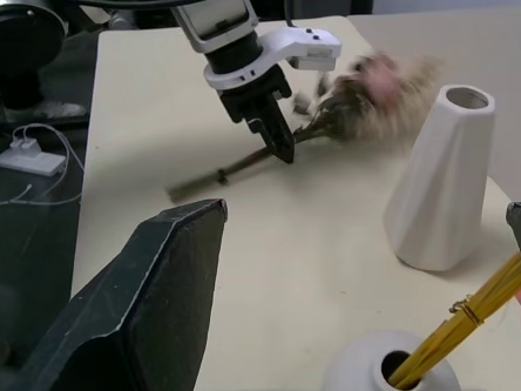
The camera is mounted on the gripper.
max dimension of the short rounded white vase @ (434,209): 14.0cm
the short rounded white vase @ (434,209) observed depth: 33.3cm
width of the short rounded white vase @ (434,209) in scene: 5.9cm
